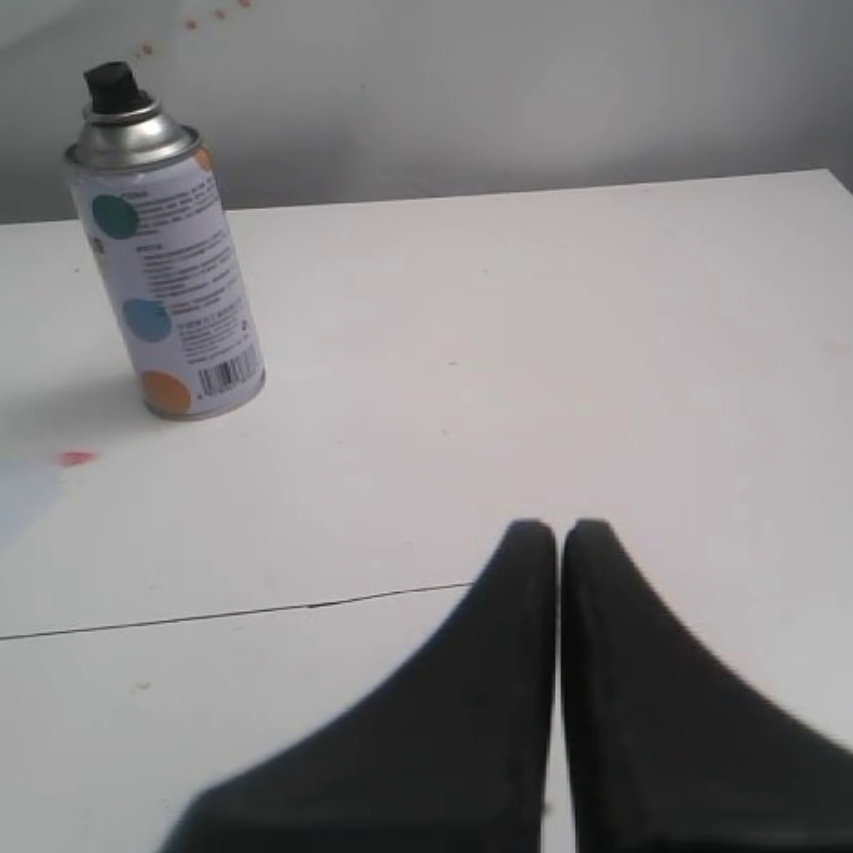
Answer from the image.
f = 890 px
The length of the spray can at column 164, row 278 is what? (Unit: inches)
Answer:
6.7 in
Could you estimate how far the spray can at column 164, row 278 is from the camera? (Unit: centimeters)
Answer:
41.2 cm
